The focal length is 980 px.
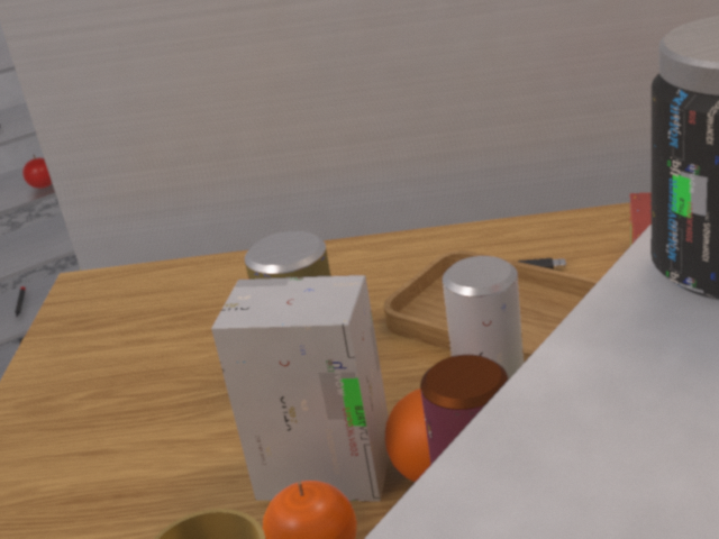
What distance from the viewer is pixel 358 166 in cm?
111.4

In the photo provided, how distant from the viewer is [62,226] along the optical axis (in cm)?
215.4

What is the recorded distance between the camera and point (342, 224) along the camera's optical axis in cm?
115.0

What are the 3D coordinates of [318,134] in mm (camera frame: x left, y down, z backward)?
(46, -151, -1095)

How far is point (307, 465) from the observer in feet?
2.253

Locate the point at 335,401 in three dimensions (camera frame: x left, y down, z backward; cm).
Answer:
(1.6, 8.8, -65.3)

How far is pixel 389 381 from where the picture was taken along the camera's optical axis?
0.818m

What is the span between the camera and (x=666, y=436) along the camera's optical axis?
36.5 cm

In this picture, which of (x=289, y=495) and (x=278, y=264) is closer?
(x=289, y=495)

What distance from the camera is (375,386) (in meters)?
0.692

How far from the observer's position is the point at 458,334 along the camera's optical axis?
692 mm

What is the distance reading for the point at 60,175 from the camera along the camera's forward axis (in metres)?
1.122

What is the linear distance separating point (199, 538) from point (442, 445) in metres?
0.156

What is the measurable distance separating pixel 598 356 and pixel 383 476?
324 millimetres

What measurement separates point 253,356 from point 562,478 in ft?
1.072

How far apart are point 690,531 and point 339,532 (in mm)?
329

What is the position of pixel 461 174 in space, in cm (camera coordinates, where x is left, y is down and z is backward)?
(-11.7, -10.9, -111.8)

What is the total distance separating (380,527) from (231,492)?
0.399 meters

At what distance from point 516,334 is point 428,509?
0.356 meters
